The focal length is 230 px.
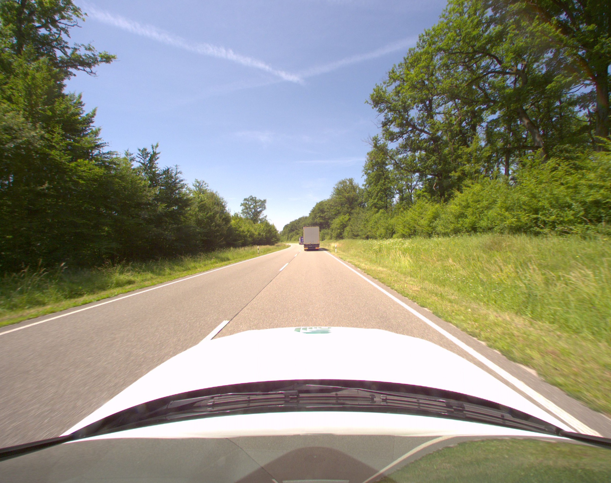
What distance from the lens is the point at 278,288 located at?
748 cm

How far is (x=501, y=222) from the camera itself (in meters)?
10.9

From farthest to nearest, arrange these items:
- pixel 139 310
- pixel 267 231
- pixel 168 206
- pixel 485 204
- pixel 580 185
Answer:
pixel 267 231 > pixel 168 206 > pixel 485 204 > pixel 580 185 > pixel 139 310

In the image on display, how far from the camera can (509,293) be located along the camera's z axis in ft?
17.6

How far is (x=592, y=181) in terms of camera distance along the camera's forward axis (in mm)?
7250

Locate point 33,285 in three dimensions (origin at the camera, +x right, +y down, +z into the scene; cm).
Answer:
(-876, 141, 726)

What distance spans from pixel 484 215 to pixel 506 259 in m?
6.42

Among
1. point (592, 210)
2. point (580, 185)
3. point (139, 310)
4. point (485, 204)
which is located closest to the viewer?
point (139, 310)

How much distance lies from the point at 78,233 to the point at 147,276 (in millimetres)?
4334

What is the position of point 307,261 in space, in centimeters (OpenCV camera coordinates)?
(-19, 161, 1723)

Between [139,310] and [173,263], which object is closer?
[139,310]

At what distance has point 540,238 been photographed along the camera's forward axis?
8919 mm

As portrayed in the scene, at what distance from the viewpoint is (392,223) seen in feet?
91.6

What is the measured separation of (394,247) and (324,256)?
735 cm

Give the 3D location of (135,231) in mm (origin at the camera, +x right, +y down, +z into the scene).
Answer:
(-12105, -567, 15845)

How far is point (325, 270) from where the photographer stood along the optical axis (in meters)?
11.7

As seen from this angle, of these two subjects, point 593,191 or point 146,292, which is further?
point 593,191

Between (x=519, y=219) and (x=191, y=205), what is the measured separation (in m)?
24.8

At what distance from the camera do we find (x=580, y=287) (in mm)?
4503

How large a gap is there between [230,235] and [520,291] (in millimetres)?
32318

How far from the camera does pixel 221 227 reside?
1101 inches

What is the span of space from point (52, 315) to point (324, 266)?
10884 millimetres
